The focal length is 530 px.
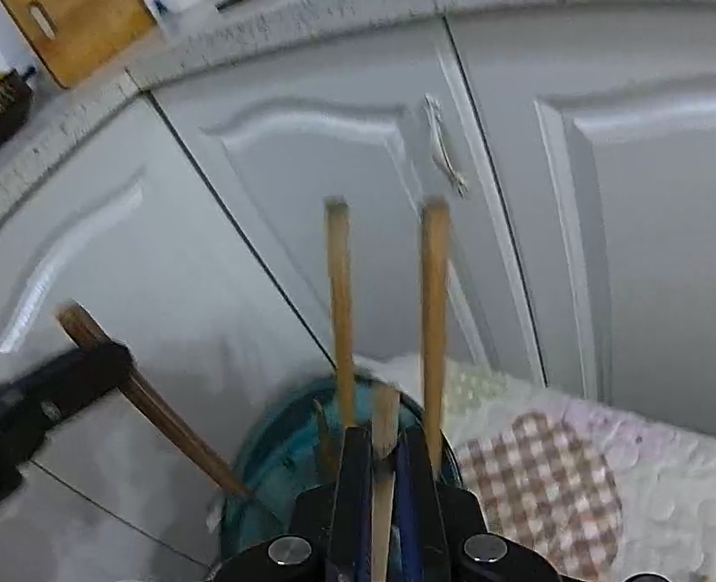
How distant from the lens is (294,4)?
0.40 m

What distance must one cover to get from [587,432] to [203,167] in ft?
2.01

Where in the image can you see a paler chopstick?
(385, 475)

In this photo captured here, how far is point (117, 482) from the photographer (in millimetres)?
684

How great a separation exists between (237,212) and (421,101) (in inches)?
15.87

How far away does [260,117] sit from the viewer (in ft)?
1.90

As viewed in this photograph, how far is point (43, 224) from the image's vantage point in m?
0.56

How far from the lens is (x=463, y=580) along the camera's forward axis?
2.86 inches

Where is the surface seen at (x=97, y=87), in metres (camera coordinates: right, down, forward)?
(-0.333, -0.262, 0.588)

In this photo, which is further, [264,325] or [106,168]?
[264,325]

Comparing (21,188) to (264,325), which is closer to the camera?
(21,188)

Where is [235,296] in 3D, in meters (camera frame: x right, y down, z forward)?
(-0.193, 0.008, 0.828)

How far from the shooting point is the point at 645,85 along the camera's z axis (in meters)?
0.32

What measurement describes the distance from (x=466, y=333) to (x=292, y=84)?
393 mm

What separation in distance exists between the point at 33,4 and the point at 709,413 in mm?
1196

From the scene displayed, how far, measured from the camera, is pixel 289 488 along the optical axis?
258 millimetres

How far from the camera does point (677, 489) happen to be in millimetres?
259

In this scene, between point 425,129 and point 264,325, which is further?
point 264,325
